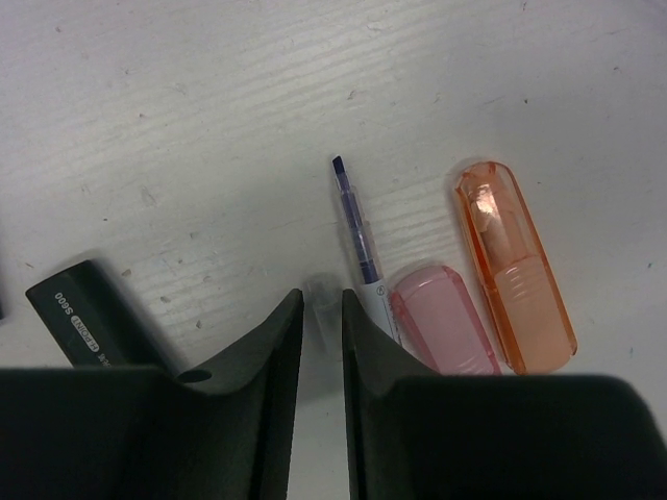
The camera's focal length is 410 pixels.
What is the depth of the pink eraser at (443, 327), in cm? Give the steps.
Real span ~ 2.5 cm
Endpoints: (413, 341), (476, 313)
Apparent span = sqrt((476 - 413)**2 + (341 - 313)**2) = 69 px
Depth = focal length * real span / apparent span = 410 * 2.5 / 69 = 14.9 cm
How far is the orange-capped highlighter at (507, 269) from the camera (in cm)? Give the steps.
Real span ~ 2.4 cm
Endpoints: (481, 279), (545, 256)
Apparent span = sqrt((545 - 481)**2 + (279 - 256)**2) = 68 px
Depth = focal length * real span / apparent span = 410 * 2.4 / 68 = 14.5 cm
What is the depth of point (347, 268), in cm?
15.1
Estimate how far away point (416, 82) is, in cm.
13.8
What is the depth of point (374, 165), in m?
0.143
